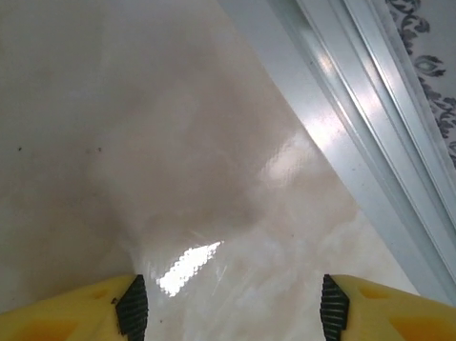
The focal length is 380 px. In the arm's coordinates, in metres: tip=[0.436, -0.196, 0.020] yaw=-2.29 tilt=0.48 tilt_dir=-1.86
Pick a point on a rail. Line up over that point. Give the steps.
Rail: at (338, 81)
Where the gripper would land: (215, 268)
Offset right in the image ~ 0.054 m
Offset up in the image ~ 0.048 m
Image right, in the arm's axes = (cos(yaw), sin(yaw)) = (cos(-2.29), sin(-2.29)) = (-0.659, -0.752)
Image up, in the arm's axes = (-sin(yaw), cos(yaw)) = (0.752, -0.659)
Move = offset right * image right + offset up * image up = 0.054 * (-0.659, -0.752) + 0.048 * (0.752, -0.659) = (0.001, -0.072) m
Target = tip + move = (0.436, -0.196) + (0.001, -0.072) = (0.437, -0.268) m
Distance to move = sqrt(0.001**2 + (-0.072)**2) = 0.072 m
Lined up before the move (within 0.02 m)? 0.072 >= 0.02, so no
